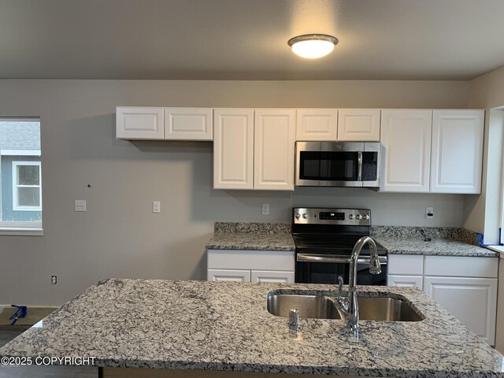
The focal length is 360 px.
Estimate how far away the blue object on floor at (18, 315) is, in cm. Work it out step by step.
Edges: (13, 304), (13, 325)
Actual size ≈ 20.5 cm
Size in the image = 325 - 304 = 21 px
Distance from the camera = focal length · actual size / size in the image = 360 · 20.5 / 21 = 351.4 cm
